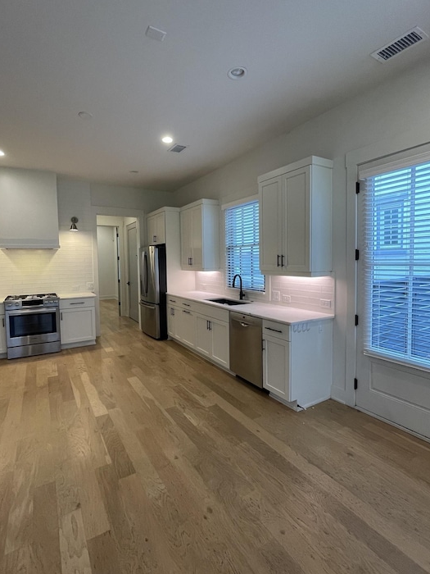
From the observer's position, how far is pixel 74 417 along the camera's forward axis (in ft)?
9.21

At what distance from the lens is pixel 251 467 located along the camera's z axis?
7.17ft

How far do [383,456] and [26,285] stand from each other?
5.56 meters

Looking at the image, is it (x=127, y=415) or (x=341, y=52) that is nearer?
(x=341, y=52)

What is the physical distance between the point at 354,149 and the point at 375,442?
2601 millimetres

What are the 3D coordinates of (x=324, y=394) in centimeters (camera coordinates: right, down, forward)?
(116, 114, 322)

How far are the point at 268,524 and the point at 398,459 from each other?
1.20m

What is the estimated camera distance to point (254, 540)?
163cm

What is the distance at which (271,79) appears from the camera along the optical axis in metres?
2.44

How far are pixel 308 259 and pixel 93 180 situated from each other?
4.40 metres

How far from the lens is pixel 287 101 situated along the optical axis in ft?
9.19

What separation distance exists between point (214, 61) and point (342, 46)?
93cm

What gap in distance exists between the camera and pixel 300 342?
296 cm

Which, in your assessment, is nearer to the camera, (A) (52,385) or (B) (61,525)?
(B) (61,525)

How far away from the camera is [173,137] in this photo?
3.55m

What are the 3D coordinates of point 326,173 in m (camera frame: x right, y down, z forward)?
(1.12, -1.16, 2.99)

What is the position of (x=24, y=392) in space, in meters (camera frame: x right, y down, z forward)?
(-2.23, 1.22, 3.33)

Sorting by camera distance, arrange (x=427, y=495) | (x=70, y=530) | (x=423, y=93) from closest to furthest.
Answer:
(x=70, y=530)
(x=427, y=495)
(x=423, y=93)

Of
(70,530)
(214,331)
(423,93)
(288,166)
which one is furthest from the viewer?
(214,331)

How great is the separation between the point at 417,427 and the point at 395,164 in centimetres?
222

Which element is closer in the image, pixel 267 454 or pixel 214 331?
pixel 267 454

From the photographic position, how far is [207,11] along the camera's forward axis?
1.71 metres

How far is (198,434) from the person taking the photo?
2.58 m
